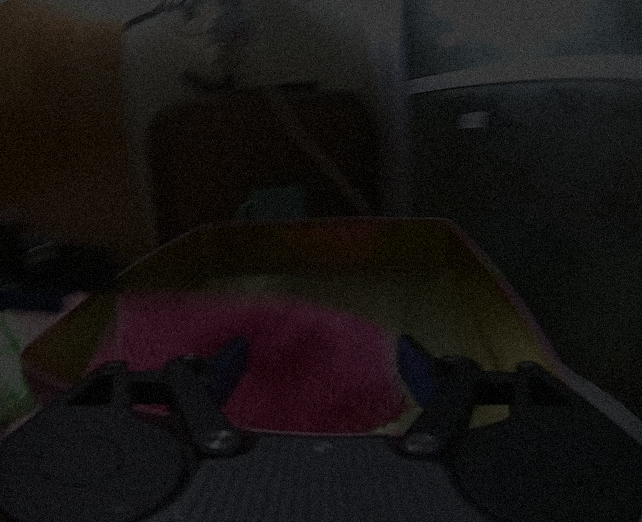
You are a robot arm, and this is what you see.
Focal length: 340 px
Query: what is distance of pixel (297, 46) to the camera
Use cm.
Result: 47.8 cm.
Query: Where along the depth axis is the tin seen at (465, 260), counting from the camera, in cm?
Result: 29.5 cm.
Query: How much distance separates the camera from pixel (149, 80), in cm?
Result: 41.3 cm.
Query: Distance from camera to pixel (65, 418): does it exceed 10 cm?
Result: No.
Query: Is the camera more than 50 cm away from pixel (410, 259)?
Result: No.
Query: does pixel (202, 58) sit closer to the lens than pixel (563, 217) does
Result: No.
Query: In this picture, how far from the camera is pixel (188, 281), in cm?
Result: 37.8 cm.
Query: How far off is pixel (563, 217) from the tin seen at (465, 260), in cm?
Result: 11.8 cm.
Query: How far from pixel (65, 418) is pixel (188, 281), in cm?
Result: 34.3 cm.
